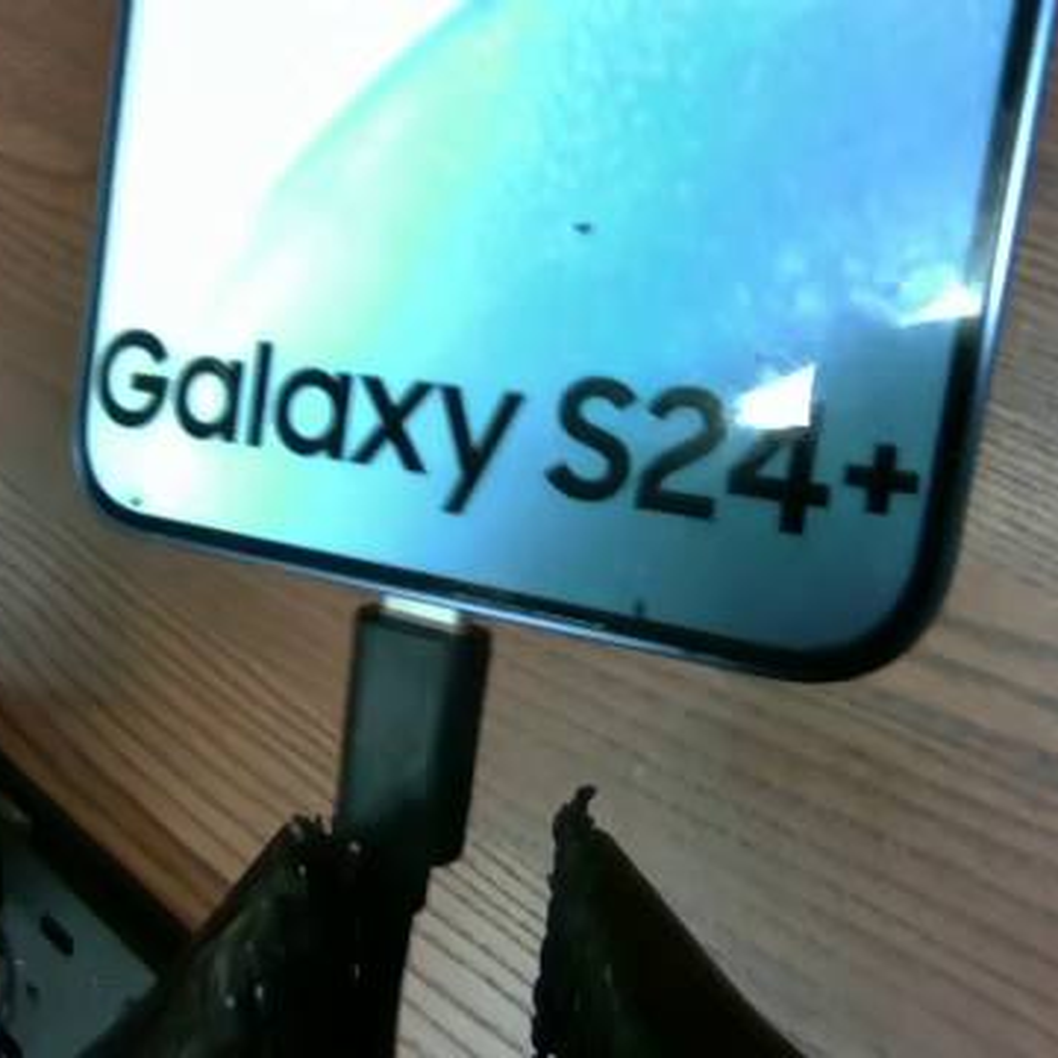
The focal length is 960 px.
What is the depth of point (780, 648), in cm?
6.7
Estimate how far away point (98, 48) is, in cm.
34.9
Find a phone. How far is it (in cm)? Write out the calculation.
Location: (553, 254)
Opposite edges: (98, 244), (995, 348)
Apparent size = sqrt((995 - 98)^2 + (348 - 244)^2) = 903 px
Physical size ≈ 7.4 cm
Depth = focal length * physical size / apparent size = 960 * 7.4 / 903 = 7.9 cm
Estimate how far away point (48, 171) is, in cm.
35.5
